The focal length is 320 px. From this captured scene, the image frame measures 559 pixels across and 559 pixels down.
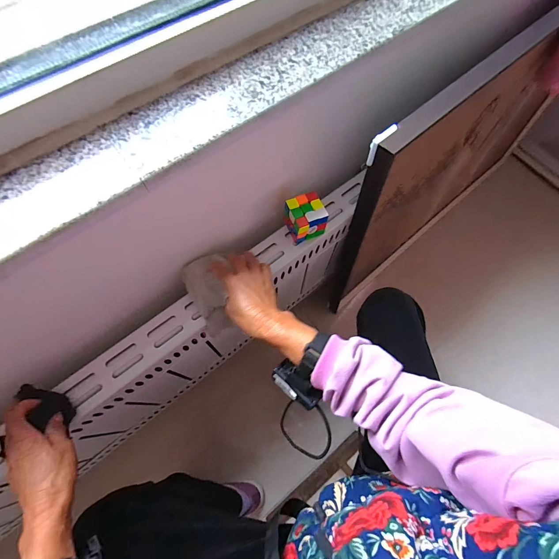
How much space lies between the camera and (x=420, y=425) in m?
0.306

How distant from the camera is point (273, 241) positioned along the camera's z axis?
0.550 m

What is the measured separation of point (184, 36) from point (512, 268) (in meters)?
1.390

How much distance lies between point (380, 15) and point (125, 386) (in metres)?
0.635

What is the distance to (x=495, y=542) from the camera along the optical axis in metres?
0.182

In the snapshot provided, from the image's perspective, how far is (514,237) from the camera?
123.9cm

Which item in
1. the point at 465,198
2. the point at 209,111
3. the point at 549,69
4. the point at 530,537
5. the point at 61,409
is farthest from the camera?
the point at 465,198

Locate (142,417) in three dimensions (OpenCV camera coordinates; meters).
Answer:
(-0.295, 0.298, 0.685)

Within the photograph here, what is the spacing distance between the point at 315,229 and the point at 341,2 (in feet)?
1.020

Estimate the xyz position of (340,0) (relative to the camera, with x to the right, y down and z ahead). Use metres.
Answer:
(0.083, -0.379, 0.431)

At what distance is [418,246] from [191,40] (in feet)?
3.928

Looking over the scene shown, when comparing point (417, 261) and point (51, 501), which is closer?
point (51, 501)

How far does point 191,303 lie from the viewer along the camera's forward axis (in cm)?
49.9

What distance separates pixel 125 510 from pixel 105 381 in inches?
9.95

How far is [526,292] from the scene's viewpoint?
1.254m

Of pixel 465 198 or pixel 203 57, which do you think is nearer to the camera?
pixel 203 57

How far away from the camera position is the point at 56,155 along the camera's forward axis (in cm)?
32.9

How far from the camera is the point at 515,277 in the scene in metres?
1.262

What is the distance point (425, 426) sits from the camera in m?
0.301

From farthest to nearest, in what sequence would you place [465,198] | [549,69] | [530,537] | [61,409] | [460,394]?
[465,198] > [549,69] > [61,409] > [460,394] > [530,537]

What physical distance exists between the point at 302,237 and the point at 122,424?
1.746 ft

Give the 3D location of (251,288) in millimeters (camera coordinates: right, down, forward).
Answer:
(-39, 13, 439)

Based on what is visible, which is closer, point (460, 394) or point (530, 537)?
point (530, 537)
